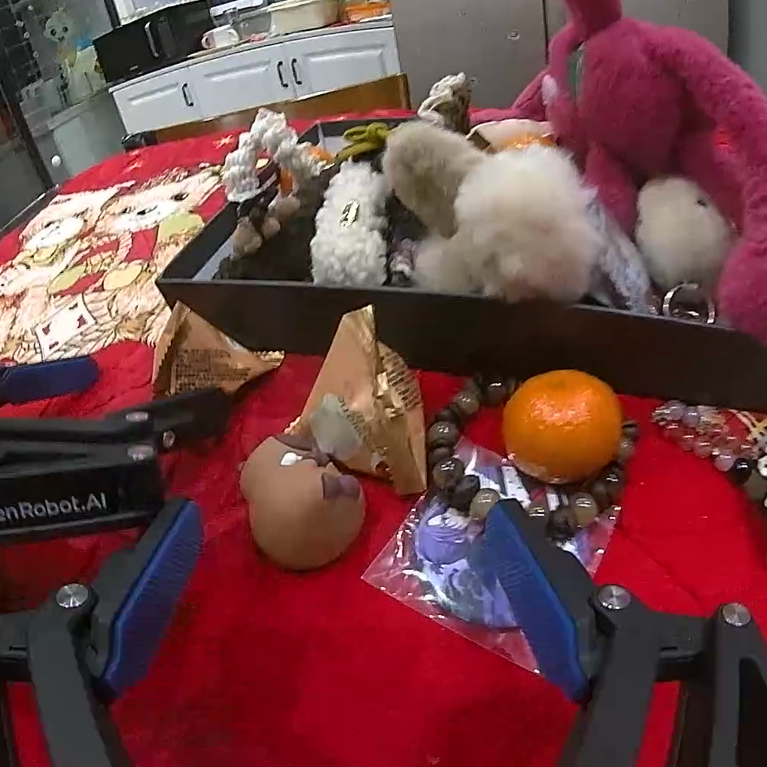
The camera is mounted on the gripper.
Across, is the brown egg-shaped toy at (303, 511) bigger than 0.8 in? yep
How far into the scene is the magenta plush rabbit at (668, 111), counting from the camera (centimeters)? 13.3 cm, roughly.
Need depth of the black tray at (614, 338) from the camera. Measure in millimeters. The black tray at (614, 338) sits about 137 mm away.
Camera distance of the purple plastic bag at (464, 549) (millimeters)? Its depth is about 127 mm.
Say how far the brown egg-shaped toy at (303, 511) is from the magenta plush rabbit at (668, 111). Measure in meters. 0.208 m
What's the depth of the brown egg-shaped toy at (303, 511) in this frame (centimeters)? The brown egg-shaped toy at (303, 511) sits about 12.4 cm away.
